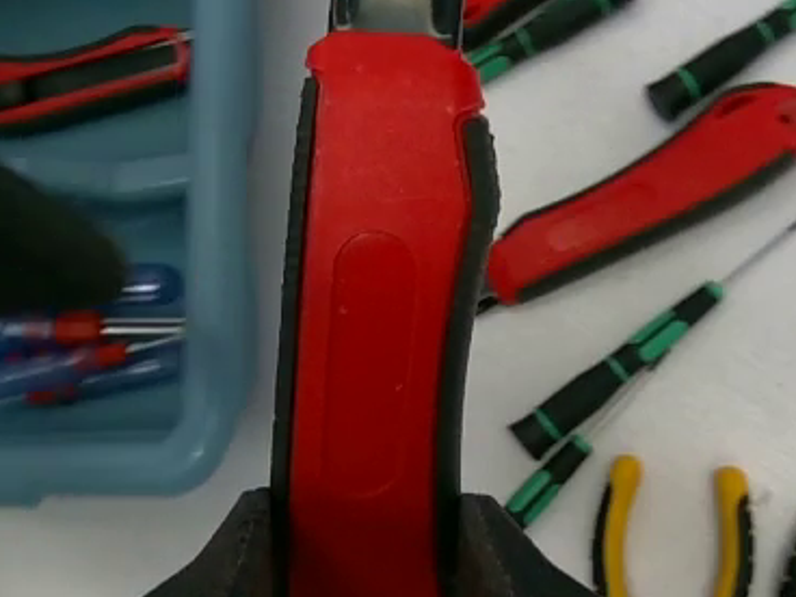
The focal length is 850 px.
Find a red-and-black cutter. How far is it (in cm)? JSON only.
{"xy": [394, 189], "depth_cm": 12.8}
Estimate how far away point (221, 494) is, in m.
0.389
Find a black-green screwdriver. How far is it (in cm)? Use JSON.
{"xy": [736, 50], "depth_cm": 33.5}
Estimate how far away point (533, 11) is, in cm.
36.8
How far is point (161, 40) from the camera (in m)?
0.404
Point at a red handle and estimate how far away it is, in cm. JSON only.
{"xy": [753, 130], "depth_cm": 32.0}
